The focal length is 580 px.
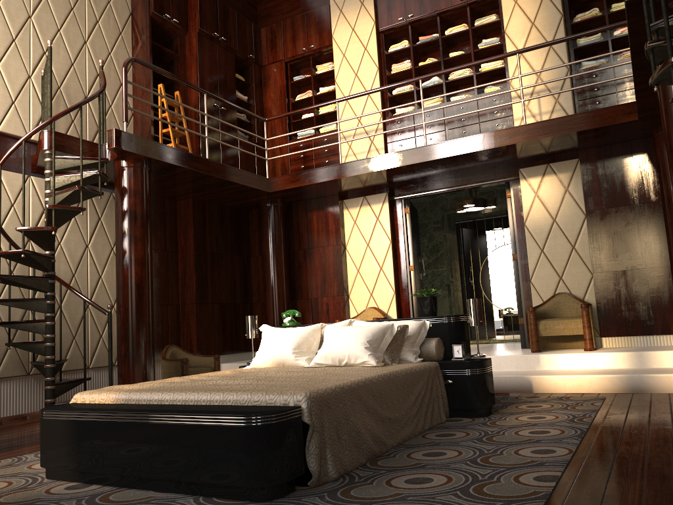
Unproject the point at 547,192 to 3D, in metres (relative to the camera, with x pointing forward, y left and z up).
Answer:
(5.93, -2.15, 0.61)

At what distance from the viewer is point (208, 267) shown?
684 centimetres

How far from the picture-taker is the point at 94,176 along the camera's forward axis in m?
4.79

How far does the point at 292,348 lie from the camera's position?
149 inches

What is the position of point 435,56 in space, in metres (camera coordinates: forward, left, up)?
(7.05, -1.20, 2.36)

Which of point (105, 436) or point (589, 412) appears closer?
point (105, 436)

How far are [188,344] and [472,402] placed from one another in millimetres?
3853

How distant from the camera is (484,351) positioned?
239 inches

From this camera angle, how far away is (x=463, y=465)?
253 centimetres

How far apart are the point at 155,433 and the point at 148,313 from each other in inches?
110

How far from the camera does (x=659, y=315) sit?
529 centimetres

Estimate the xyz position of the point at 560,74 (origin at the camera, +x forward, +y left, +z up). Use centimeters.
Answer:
(596, -230, 182)

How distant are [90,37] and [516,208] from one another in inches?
189

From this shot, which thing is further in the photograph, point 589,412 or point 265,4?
point 265,4

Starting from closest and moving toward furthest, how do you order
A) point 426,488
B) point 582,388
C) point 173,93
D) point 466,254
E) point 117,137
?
point 426,488 < point 582,388 < point 117,137 < point 173,93 < point 466,254

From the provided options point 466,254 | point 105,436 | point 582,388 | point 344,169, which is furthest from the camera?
point 466,254

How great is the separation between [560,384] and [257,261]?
412 cm

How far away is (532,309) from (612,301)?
2.55 ft

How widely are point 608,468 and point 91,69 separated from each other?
5807mm

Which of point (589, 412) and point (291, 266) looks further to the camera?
point (291, 266)

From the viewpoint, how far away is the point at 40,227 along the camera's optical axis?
432cm

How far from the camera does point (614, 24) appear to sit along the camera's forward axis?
5.09 meters

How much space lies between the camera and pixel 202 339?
661cm
